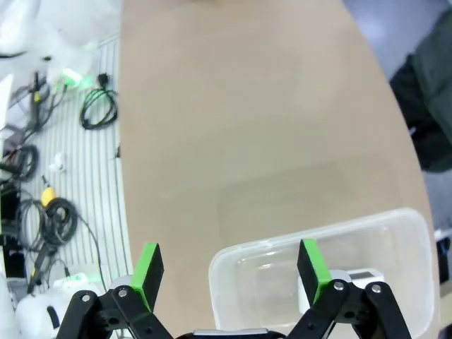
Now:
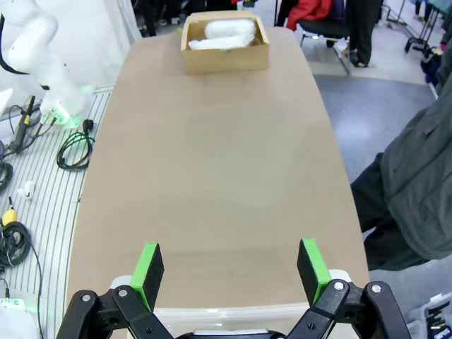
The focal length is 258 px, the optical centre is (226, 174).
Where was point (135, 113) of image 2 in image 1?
[152, 52]
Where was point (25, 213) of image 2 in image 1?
[63, 186]
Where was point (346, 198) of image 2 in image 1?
[389, 102]
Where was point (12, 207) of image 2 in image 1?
[48, 185]
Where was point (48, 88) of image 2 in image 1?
[49, 58]
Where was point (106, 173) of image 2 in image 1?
[138, 121]
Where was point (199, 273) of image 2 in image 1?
[260, 200]
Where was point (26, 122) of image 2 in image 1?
[37, 99]
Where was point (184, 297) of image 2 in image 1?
[250, 227]
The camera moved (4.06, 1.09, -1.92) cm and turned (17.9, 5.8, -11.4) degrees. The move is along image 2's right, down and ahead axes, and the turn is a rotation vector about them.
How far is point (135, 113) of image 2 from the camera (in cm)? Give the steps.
In image 1: (152, 52)
Lens distortion: too large to triangulate
Depth ≈ 64.9 cm
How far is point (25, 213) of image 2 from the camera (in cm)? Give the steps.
In image 1: (63, 186)
Lens distortion: too large to triangulate
Depth ≈ 66.0 cm
